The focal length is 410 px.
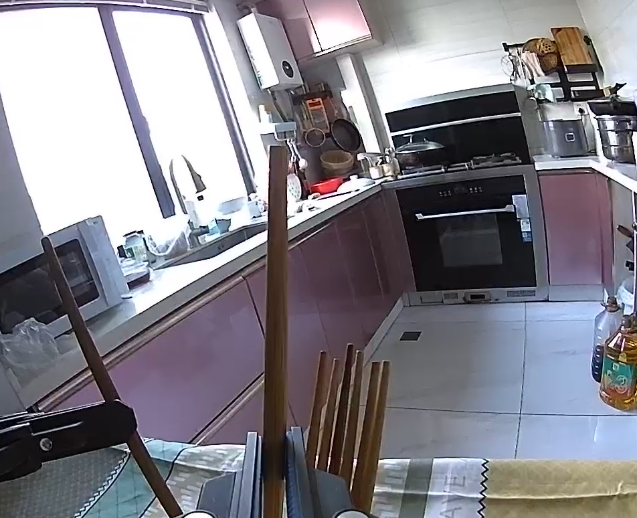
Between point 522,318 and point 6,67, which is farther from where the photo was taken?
point 522,318

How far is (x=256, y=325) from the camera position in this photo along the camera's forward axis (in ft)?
4.093

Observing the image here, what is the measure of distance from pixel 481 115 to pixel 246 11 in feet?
5.326

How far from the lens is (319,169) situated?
9.052ft

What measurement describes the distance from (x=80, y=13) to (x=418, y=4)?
2.037m

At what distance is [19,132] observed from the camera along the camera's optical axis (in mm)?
1194

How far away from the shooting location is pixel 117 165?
1.639 meters

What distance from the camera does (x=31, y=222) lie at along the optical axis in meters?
1.178

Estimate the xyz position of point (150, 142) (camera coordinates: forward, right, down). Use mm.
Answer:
(1814, -780, -590)

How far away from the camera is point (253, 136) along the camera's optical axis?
2.413 m

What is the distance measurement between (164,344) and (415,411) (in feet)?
3.499

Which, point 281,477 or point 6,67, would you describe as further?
point 6,67

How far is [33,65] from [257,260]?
1.268m

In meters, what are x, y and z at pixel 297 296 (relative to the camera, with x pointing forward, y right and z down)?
(1.482, -0.076, 0.134)

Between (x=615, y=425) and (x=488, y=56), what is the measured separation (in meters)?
2.230

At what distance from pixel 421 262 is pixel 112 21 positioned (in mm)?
2184

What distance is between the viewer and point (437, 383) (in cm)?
169.6

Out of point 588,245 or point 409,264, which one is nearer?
point 588,245

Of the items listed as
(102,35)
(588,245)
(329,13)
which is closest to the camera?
(102,35)

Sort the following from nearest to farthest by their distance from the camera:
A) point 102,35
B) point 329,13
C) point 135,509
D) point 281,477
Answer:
point 281,477 < point 135,509 < point 102,35 < point 329,13

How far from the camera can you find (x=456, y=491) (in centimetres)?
29.9

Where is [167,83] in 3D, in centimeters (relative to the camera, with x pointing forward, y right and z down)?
(198.6, -76.8, -98.5)

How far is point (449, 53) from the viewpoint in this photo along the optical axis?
2410 mm
